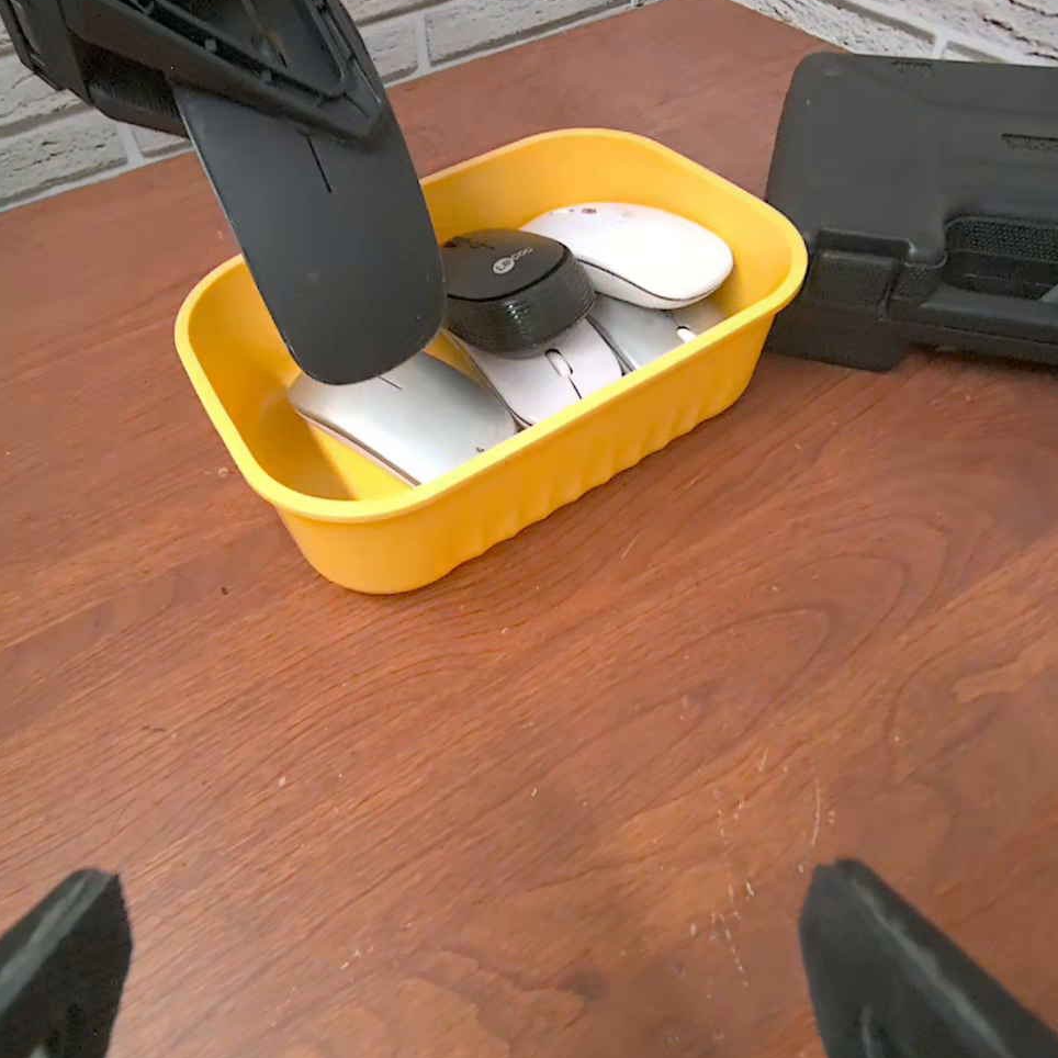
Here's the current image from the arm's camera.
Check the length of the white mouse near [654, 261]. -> About 3.9 inches
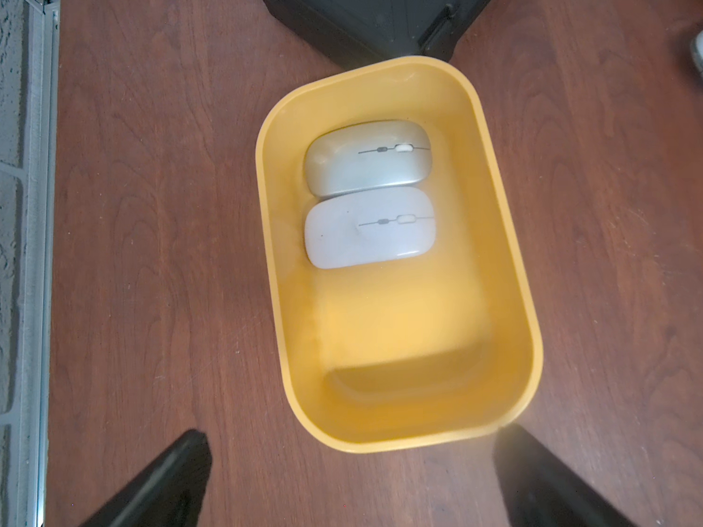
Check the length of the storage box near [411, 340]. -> About 9.8 inches
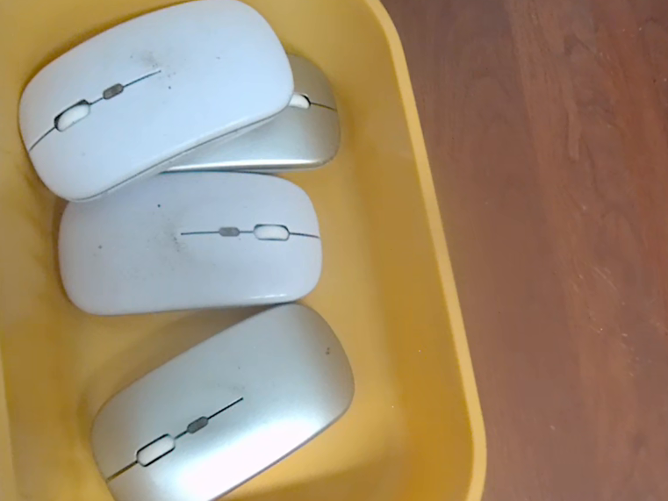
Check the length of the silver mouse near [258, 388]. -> About 4.3 inches
